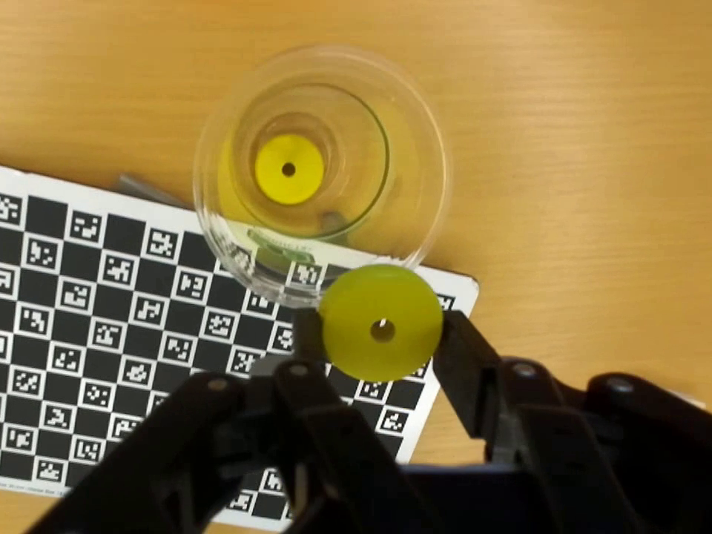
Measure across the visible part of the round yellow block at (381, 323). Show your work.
True size ≈ 3.5 cm
Edge pixels: (374, 265), (389, 380)
Size in the image = √((389 − 374)² + (380 − 265)²) = 116 px
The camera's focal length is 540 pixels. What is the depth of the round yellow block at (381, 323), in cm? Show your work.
Distance from the camera = focal length × true size ÷ size in the image = 540 × 3.5 ÷ 116 = 16.3 cm
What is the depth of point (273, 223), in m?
0.30
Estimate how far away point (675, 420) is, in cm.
10.6
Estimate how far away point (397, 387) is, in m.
0.33
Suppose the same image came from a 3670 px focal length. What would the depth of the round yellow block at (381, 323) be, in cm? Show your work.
Distance from the camera = focal length × true size ÷ size in the image = 3670 × 3.5 ÷ 116 = 110.7 cm
